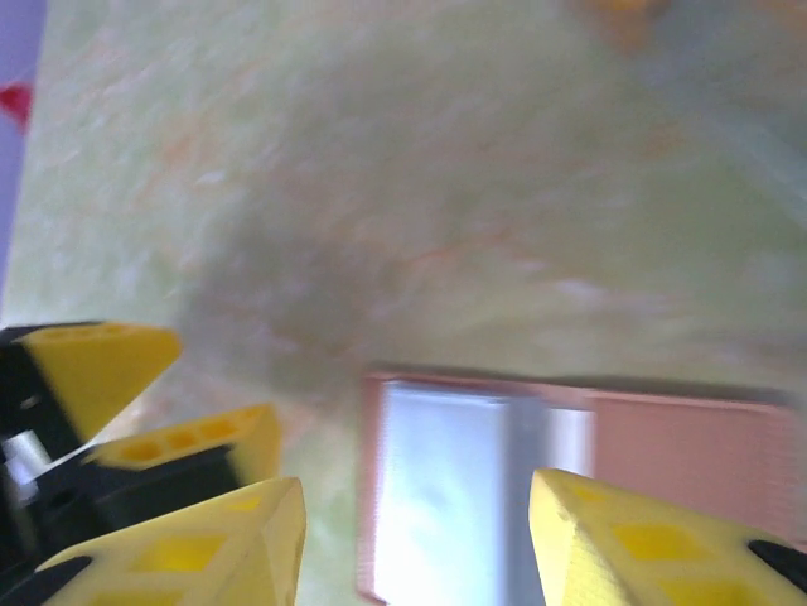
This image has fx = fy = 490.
Question: Is the holder at <454, 486> rightward of where the gripper currently is?
Answer: yes

Question: how far do the fingers have to go forward to get to the holder at <454, 486>
Answer in centimetres. Number only.
Answer: 7.8

